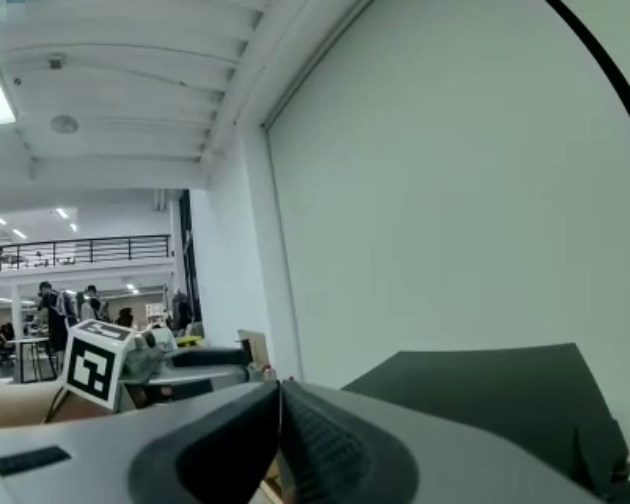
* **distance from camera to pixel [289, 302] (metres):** 1.58
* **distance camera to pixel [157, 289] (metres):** 5.38
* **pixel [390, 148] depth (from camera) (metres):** 0.98
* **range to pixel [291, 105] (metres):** 1.54
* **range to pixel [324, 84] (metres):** 1.27
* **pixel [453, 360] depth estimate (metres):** 0.42
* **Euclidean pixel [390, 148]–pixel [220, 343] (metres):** 2.59
